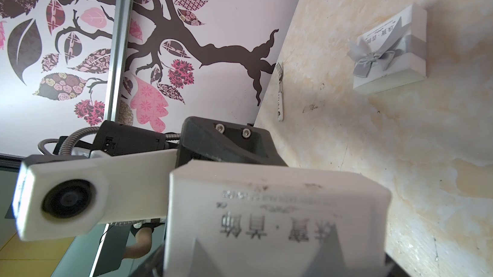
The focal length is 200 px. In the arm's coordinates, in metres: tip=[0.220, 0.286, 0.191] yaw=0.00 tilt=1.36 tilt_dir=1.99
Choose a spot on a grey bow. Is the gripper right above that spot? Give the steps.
Grey bow: pixel (389, 53)
Going straight down, the gripper lands at: (470, 264)
Gap right in the picture ≈ 0.039 m (as if seen from straight overhead; perspective puts the point's pixel left of the landing spot)
Gap up in the picture ≈ 0.176 m
Picture right, in the arm's axes = (cos(yaw), sin(yaw)) = (cos(0.00), sin(0.00)) = (1.000, 0.000)
Picture up, in the arm's axes = (-sin(yaw), cos(yaw)) = (0.000, 1.000)
Move = gap right × picture right + gap up × picture up = 0.039 × (1.000, 0.000) + 0.176 × (0.000, 1.000) = (0.039, 0.176) m
Target = tip + move = (0.220, 0.286) + (0.039, 0.176) = (0.259, 0.462) m
Length of the move = √(0.039² + 0.176²) = 0.180 m
Lined up (within 0.02 m)? 0.180 ≥ 0.02, so no
